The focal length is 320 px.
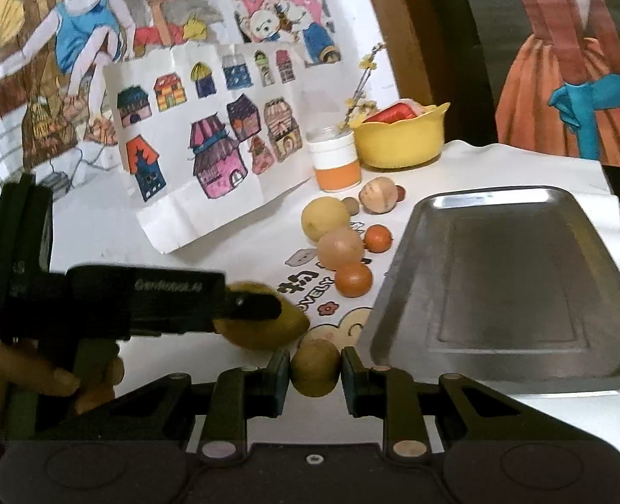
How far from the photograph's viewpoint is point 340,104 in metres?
0.624

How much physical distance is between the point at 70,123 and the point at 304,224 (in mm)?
308

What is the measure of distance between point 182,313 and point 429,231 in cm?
28.2

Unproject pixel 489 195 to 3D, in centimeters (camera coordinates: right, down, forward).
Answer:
(22.4, -7.5, 36.3)

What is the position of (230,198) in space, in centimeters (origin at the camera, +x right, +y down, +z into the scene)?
(-11.2, -7.6, 44.7)

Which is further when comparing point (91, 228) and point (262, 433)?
point (91, 228)

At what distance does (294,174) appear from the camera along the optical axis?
54.1 cm

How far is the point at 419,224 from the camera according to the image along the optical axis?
13.90 inches

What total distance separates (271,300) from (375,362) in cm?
7.8

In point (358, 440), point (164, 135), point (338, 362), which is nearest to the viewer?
point (338, 362)

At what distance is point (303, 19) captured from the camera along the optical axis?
0.516 meters

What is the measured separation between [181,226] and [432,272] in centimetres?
30.2

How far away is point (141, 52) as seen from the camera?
32.3 centimetres

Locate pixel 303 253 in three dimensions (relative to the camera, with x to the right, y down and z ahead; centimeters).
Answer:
(-0.8, 0.2, 38.8)

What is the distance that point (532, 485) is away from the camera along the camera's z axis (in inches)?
1.37

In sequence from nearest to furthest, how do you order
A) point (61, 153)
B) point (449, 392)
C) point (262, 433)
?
point (449, 392), point (262, 433), point (61, 153)

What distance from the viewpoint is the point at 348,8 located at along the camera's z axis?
0.597 metres

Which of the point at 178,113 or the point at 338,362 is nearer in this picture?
the point at 338,362

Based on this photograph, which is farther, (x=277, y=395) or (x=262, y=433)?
(x=262, y=433)

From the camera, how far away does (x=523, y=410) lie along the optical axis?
59mm

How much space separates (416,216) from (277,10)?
45.0cm

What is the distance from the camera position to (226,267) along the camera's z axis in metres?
0.411

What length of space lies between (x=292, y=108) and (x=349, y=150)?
123mm
